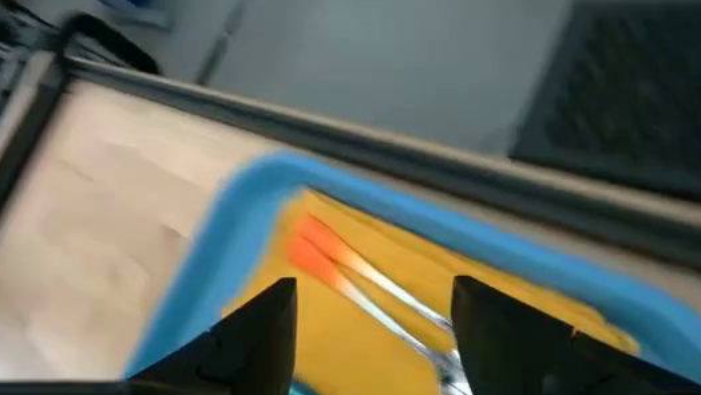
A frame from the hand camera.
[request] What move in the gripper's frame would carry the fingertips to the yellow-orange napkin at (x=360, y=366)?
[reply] right 0.7 cm, down 11.7 cm, forward 11.6 cm
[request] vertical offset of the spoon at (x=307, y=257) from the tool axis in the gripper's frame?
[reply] down 7.4 cm
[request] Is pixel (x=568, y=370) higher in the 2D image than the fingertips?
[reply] no
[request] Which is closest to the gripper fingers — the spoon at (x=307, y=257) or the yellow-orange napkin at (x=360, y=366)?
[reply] the yellow-orange napkin
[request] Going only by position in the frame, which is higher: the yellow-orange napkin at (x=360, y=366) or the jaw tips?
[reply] the jaw tips
